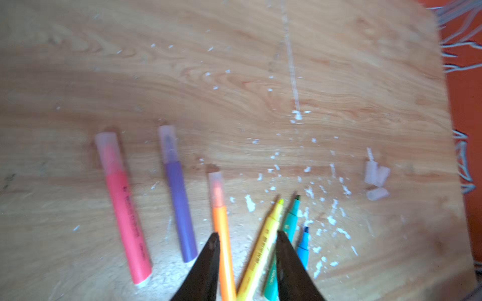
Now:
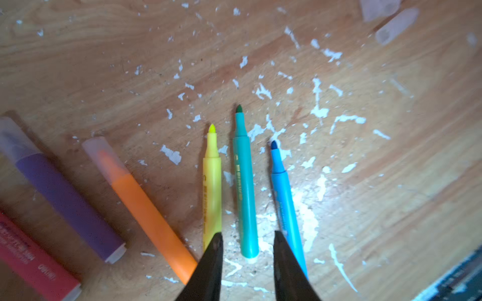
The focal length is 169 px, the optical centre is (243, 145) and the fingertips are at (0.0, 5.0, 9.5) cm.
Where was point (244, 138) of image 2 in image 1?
[295, 217]
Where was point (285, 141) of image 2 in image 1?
[310, 229]
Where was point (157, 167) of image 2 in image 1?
[238, 207]
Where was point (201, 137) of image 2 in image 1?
[269, 201]
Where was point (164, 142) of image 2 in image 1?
[249, 193]
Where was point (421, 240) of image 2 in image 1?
out of view
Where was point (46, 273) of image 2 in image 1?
[139, 250]
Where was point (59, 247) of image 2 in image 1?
[149, 233]
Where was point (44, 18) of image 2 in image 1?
[222, 81]
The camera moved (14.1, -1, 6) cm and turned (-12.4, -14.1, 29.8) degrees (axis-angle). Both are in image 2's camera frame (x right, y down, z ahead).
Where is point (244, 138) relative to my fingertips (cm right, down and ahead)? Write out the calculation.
In image 1: (295, 217)
Lens distortion: small
Without the rotation = (295, 217) rotated by (12.4, 14.1, -29.8) degrees = (363, 136)
Disparity in x = 363 − 244 = 119 px
Pixels from centre = 363 − 243 = 120 px
Depth = (focal length × move right − pixels from centre × move ahead) / disparity = (169 × 14.1 − 120 × 6) / 119 = (2382.9 − 720) / 119 = 1662.9 / 119 = 14.0 cm
Right of the camera = (x − centre x) × depth / focal length = (244 − 243) × 14.0 / 169 = 0.1 cm
Down from the camera = (y − centre y) × depth / focal length = (138 − 145) × 14.0 / 169 = -0.6 cm
Offset = (right, down, depth) − fingertips = (0.1, -0.6, 14.0) − (0.0, 5.0, 9.5) = (0.1, -5.6, 4.5) cm
Is that point where the fingertips would close? no
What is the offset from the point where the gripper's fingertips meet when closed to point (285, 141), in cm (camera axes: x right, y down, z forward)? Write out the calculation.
In image 1: (310, 229)
Lens distortion: small
Without the rotation = (310, 229) rotated by (12.4, 14.1, -29.8) degrees = (386, 140)
Disparity in x = 386 − 285 = 101 px
Pixels from centre = 386 − 243 = 143 px
Depth = (focal length × move right − pixels from centre × move ahead) / disparity = (169 × 14.1 − 143 × 6) / 101 = (2382.9 − 858) / 101 = 1524.9 / 101 = 15.1 cm
Right of the camera = (x − centre x) × depth / focal length = (285 − 243) × 15.1 / 169 = 3.8 cm
Down from the camera = (y − centre y) × depth / focal length = (141 − 145) × 15.1 / 169 = -0.4 cm
Offset = (right, down, depth) − fingertips = (3.8, -0.4, 15.1) − (0.0, 5.0, 9.5) = (3.8, -5.4, 5.6) cm
Is that point where the fingertips would close? no
